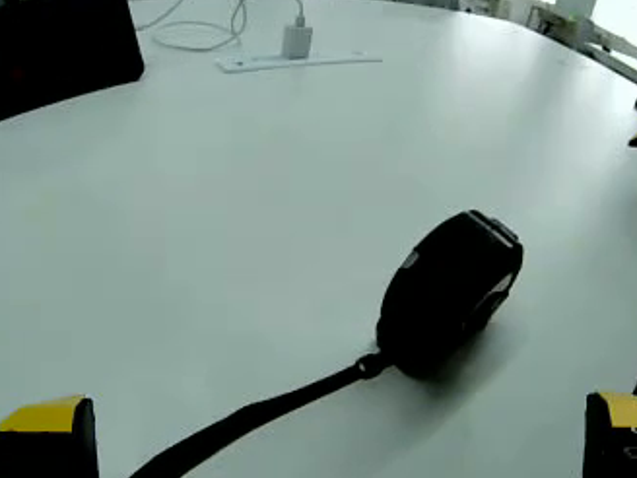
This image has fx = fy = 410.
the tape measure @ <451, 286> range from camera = 7.4 in
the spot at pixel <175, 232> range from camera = 11.4 in
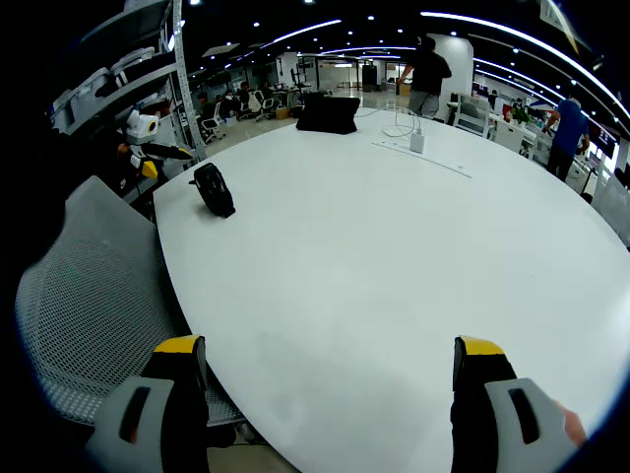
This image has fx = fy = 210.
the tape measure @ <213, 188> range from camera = 12.4 in
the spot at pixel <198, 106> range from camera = 127.1 in
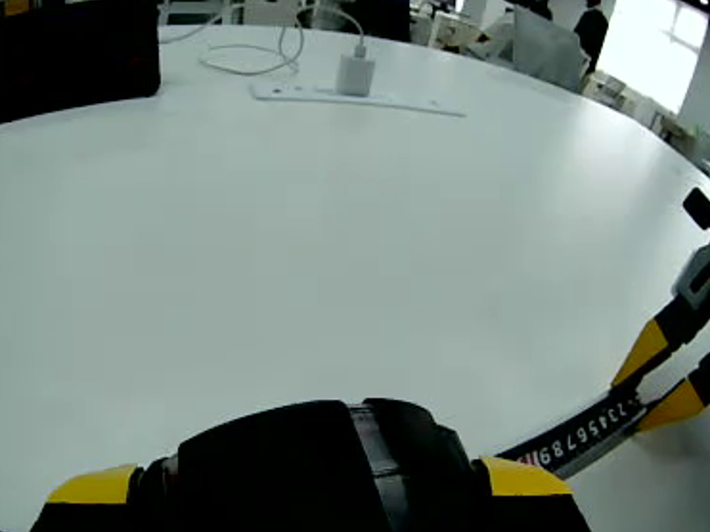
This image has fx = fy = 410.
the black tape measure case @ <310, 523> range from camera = 2.1 in
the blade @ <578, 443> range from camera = 6.5 in
